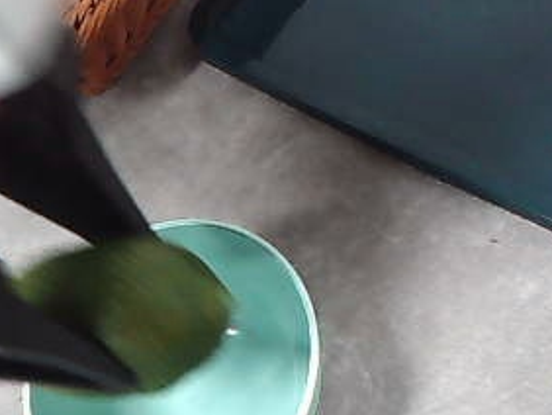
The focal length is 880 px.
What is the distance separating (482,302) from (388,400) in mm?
55

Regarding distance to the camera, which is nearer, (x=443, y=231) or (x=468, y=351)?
(x=468, y=351)

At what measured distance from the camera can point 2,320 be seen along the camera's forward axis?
9.10 inches

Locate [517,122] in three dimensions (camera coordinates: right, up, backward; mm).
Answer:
(103, 36, -386)

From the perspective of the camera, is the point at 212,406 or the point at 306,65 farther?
the point at 306,65

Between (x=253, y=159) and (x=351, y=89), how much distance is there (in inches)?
2.21

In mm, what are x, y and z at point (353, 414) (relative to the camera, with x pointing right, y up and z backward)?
(31, -84, -353)

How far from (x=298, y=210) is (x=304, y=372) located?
81mm

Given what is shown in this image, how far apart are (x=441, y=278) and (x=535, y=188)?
2.08 inches

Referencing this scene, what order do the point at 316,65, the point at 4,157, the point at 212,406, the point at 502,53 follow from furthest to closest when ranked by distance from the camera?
1. the point at 316,65
2. the point at 502,53
3. the point at 212,406
4. the point at 4,157

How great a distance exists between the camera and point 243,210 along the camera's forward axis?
0.413m

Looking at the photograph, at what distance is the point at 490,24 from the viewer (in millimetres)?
413

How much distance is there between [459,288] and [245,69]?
6.22 inches

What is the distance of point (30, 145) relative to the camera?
0.273 m

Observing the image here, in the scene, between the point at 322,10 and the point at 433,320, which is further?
the point at 322,10

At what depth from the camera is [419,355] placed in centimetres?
35.5

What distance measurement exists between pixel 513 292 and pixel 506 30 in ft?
0.410

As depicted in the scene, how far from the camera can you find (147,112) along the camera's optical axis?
17.99 inches

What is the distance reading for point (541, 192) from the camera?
0.366 metres

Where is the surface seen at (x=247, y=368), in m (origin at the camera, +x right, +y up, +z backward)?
(-0.012, -0.069, -0.371)

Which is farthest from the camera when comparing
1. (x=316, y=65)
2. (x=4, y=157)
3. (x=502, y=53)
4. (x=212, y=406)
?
(x=316, y=65)

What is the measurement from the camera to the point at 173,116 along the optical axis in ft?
1.479

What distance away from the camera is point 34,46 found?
0.197 m
